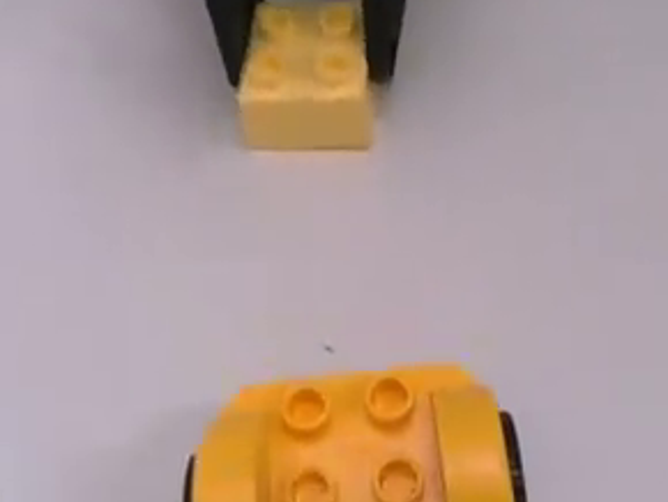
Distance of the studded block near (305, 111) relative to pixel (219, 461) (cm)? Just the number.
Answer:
9.8
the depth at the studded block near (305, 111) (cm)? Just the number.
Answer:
23.0
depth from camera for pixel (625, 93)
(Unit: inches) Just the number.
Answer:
9.3
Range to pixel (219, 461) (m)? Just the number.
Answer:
0.166
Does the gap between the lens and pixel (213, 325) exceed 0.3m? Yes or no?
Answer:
no
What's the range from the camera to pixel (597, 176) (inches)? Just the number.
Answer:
8.8
